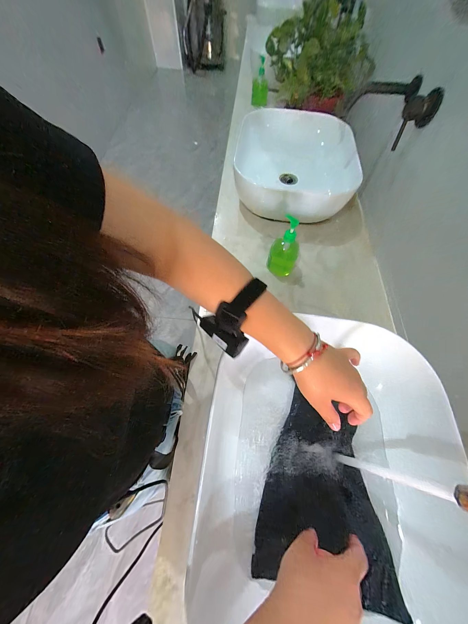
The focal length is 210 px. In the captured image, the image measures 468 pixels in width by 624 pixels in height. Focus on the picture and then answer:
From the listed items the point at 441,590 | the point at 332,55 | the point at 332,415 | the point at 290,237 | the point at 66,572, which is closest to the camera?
the point at 332,415

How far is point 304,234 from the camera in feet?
2.343

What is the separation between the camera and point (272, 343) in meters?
0.254

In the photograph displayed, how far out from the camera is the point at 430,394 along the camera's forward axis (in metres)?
0.379

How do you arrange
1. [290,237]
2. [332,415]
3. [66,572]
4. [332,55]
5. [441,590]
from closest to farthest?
1. [332,415]
2. [441,590]
3. [290,237]
4. [332,55]
5. [66,572]

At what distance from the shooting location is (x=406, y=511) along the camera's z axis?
0.360 metres

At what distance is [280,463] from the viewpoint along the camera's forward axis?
1.255 feet

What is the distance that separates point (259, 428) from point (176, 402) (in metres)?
0.170

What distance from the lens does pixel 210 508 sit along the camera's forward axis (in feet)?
1.087

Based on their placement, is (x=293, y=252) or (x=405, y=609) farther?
(x=293, y=252)

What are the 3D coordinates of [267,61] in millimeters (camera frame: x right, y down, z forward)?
(140, -1034, 877)

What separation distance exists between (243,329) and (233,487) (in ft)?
0.950

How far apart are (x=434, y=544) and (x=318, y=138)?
1.078 m

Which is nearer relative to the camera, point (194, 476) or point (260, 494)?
point (260, 494)

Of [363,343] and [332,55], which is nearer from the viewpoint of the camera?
[363,343]

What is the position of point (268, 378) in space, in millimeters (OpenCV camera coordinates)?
(75, 143, 455)

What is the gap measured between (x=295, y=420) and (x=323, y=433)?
0.169ft

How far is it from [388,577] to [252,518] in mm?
210

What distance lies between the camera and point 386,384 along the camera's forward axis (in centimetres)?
42.4

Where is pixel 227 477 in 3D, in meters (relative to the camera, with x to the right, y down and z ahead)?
(-0.010, 0.283, 0.363)

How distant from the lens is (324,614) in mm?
188

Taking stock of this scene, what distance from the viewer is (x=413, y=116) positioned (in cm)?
53.7

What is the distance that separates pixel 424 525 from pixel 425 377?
0.232 meters
